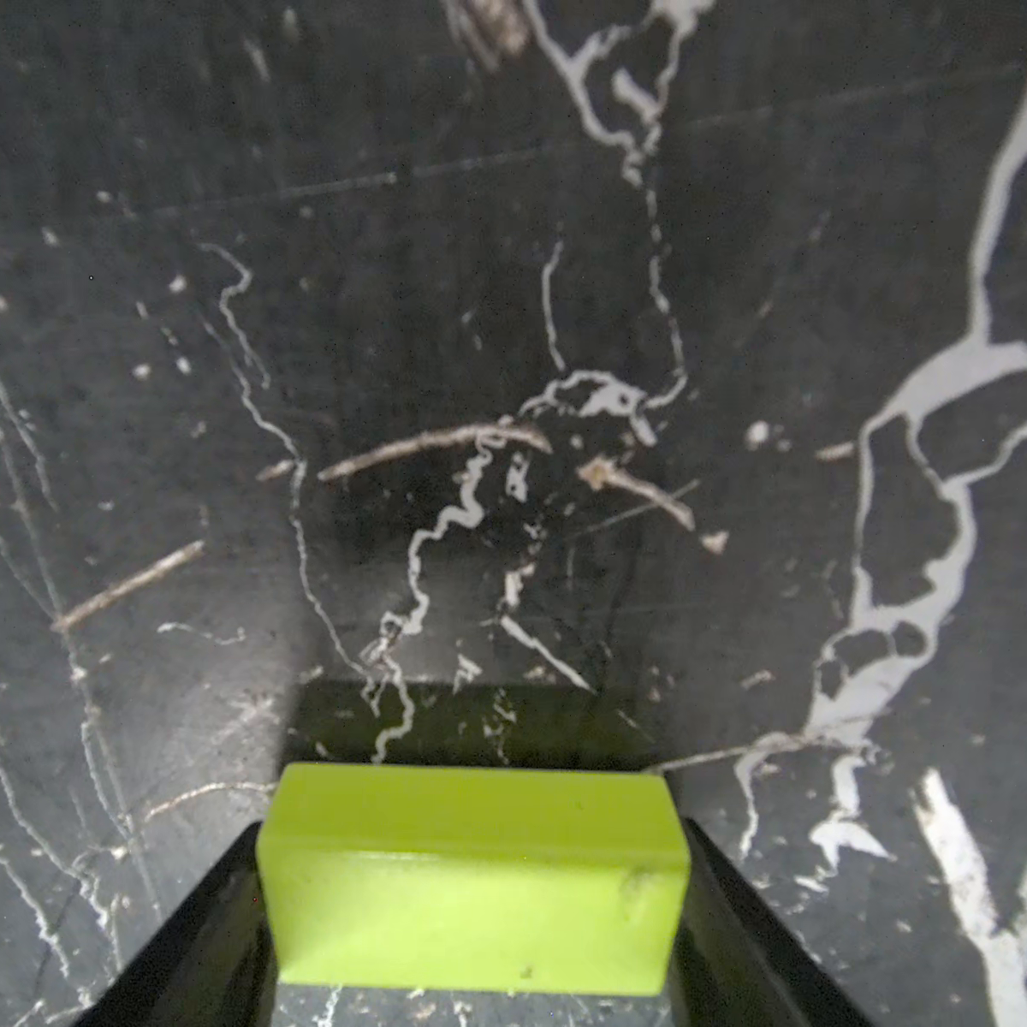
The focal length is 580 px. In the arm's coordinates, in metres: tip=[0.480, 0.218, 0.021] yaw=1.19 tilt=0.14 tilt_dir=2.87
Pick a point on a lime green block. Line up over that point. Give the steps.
Lime green block: at (477, 852)
Spot straight below the gripper: (478, 848)
Error right in the picture ≈ 0.000 m
Error up in the picture ≈ 0.012 m
Picture right, in the arm's axes = (cos(yaw), sin(yaw)) = (cos(1.19), sin(1.19)) = (0.372, 0.928)
Picture up, in the arm's axes = (-sin(yaw), cos(yaw)) = (-0.928, 0.372)
Move = error right × picture right + error up × picture up = 0.000 × (0.372, 0.928) + 0.012 × (-0.928, 0.372) = (-0.011, 0.004) m
Goal = tip + move = (0.480, 0.218) + (-0.011, 0.004) = (0.469, 0.222) m
Length of the move = √((-0.011)² + 0.004²) = 0.012 m
Lined up before the move (within 0.02 m)? 0.012 < 0.02, so yes
